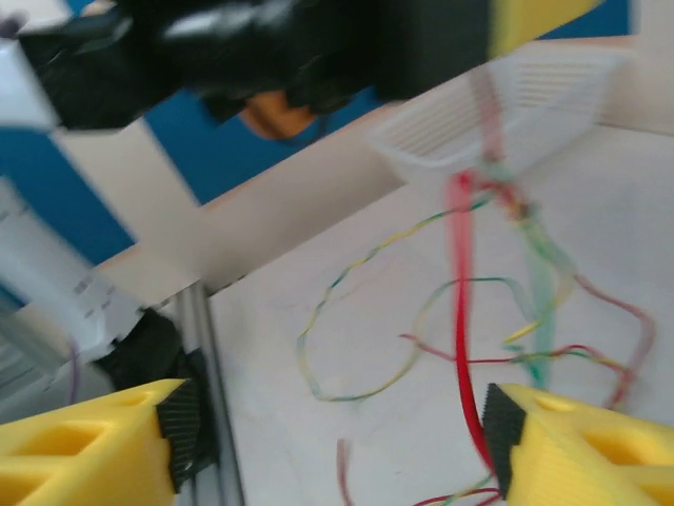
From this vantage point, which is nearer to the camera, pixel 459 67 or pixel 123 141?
pixel 459 67

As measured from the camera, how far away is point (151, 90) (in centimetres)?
22.4

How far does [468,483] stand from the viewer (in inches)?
13.00

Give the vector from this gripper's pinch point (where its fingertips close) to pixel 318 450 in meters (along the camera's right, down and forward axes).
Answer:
(-0.018, 0.162, 0.313)

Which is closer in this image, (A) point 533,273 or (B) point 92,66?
(B) point 92,66

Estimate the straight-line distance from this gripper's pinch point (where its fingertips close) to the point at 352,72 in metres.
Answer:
0.13

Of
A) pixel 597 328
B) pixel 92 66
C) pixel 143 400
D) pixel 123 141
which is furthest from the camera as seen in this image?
pixel 123 141

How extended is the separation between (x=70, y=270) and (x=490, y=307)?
1.450ft

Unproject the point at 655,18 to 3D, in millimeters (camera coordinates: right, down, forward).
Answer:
(423, -309, 543)

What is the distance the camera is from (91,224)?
0.69 metres

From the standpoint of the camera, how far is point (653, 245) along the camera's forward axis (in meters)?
0.44

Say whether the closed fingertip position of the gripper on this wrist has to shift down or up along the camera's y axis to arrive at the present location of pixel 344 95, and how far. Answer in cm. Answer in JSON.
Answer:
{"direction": "up", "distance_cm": 9.8}

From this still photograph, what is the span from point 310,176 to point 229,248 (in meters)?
0.21

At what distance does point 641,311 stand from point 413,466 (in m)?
0.26

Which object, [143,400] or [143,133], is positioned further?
[143,133]

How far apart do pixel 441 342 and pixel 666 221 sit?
0.940 ft

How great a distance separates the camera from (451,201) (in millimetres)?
638

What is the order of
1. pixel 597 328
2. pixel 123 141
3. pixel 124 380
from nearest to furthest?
1. pixel 597 328
2. pixel 124 380
3. pixel 123 141

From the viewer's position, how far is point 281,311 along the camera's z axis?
0.62 metres

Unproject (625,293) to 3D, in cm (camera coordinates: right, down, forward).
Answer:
(28.9, 4.0, 40.9)

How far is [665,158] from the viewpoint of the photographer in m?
0.54

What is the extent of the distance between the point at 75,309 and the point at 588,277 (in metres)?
0.53

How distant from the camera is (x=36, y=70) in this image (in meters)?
0.23

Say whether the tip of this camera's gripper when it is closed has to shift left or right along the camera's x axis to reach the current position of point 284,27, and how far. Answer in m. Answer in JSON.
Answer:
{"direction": "left", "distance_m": 0.022}

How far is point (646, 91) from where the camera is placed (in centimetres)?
60.0

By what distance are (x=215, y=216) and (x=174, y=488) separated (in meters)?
0.71

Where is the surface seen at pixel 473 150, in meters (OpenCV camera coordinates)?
(0.186, -0.138, 0.553)
